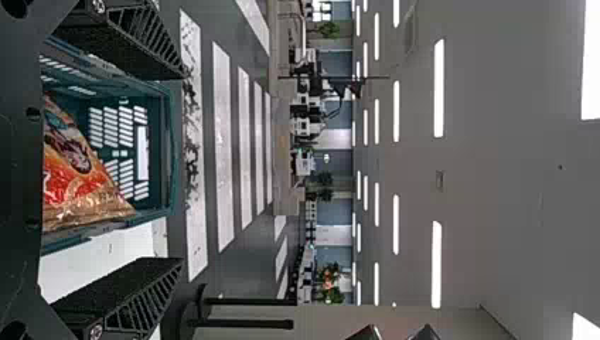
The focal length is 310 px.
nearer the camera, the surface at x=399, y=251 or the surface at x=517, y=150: The surface at x=517, y=150
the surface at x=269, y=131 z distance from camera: 6.3m
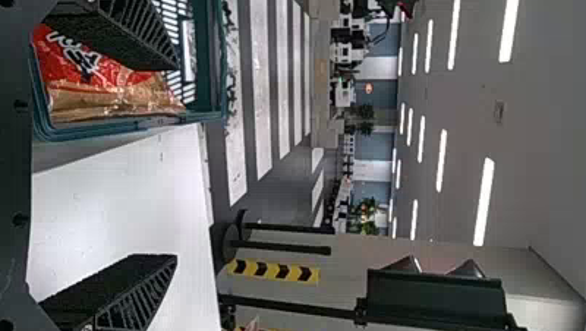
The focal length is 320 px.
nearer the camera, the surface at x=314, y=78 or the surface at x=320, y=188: The surface at x=314, y=78
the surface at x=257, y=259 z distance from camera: 2.8m
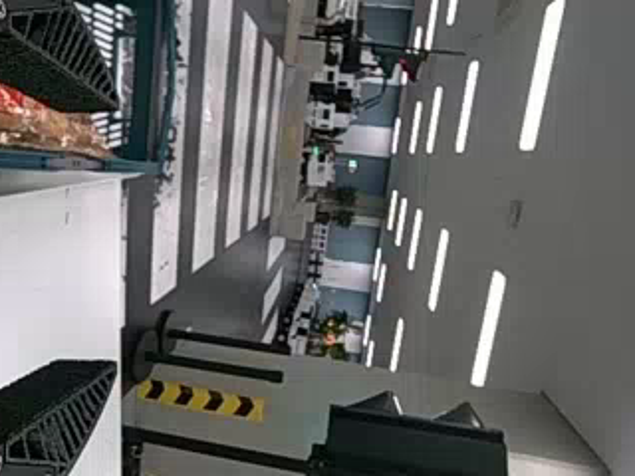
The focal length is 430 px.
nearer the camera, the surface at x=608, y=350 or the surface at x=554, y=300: The surface at x=608, y=350
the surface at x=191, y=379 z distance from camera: 2.7m
